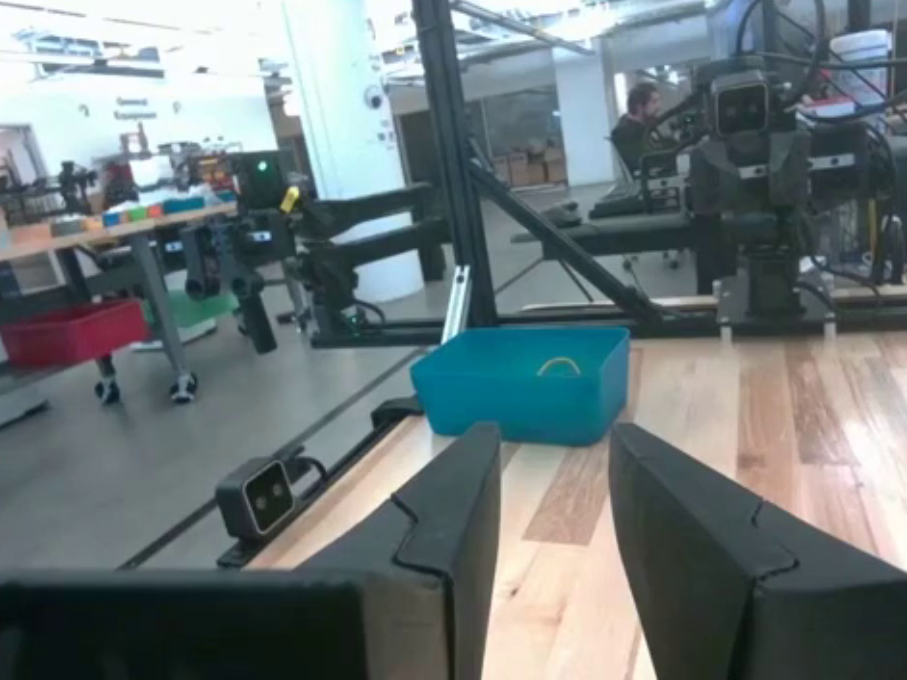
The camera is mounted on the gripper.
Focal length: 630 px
Does the TCP fall short of the teal-blue bin near (536, 380) after 900 millimeters along its heading?
A: Yes B: No
Answer: B
